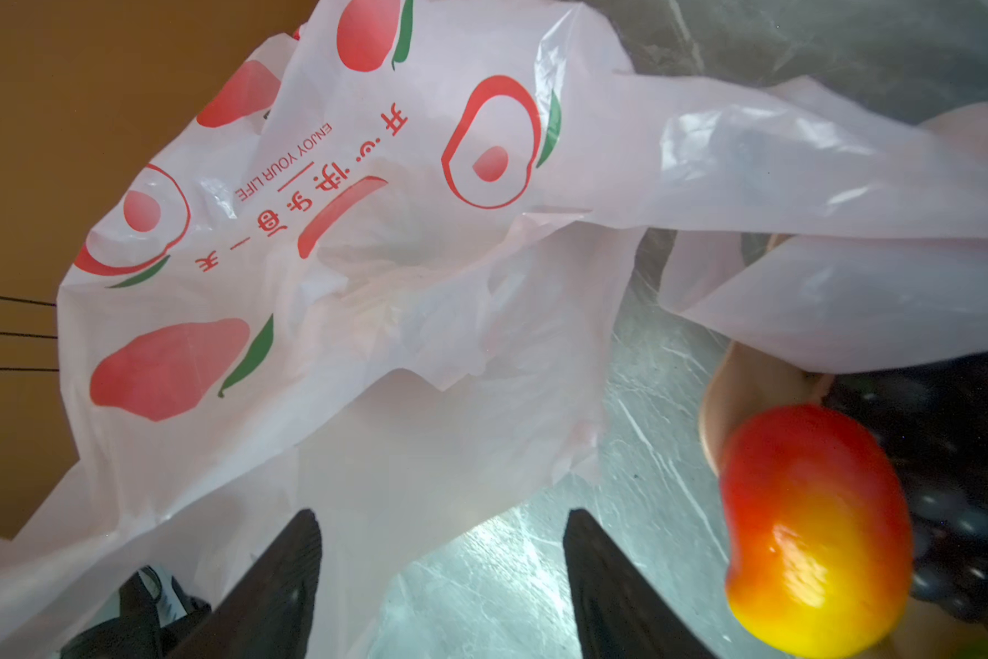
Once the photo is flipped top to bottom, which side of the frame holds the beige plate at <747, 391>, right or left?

Right.

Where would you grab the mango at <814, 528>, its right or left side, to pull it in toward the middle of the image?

Left.

